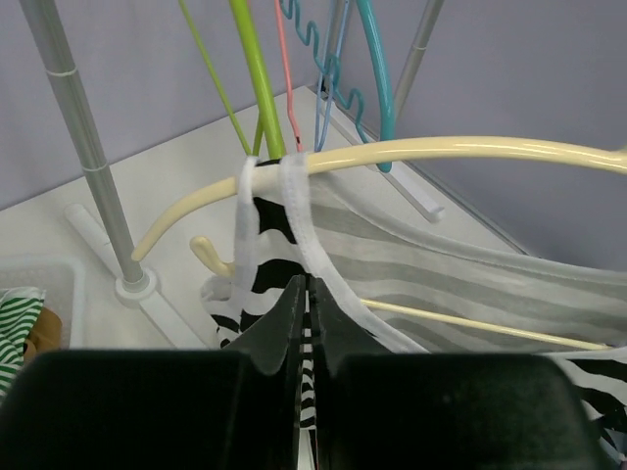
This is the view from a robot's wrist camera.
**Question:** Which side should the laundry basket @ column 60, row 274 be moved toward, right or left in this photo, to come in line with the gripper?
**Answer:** right

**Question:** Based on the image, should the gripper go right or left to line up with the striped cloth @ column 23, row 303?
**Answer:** left

